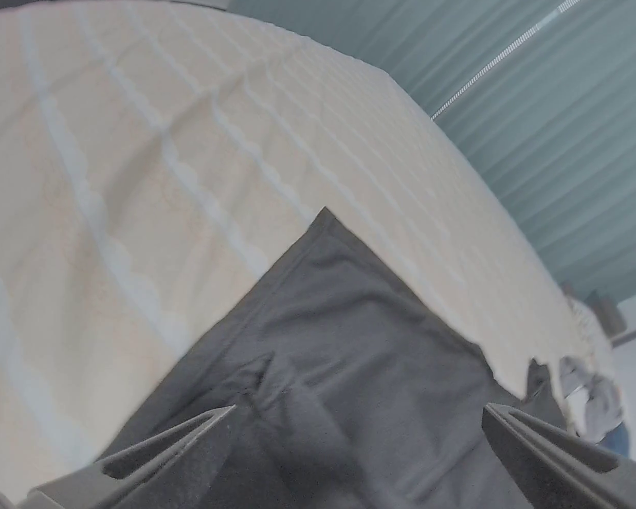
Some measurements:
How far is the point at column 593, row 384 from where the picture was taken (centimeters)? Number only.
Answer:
37.9
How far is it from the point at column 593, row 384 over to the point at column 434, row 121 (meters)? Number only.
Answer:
1.356
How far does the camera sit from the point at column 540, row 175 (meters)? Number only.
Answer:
1.095
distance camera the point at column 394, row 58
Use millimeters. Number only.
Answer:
1221
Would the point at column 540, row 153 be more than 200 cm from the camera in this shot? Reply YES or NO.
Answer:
NO
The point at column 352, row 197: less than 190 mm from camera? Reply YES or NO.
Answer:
NO
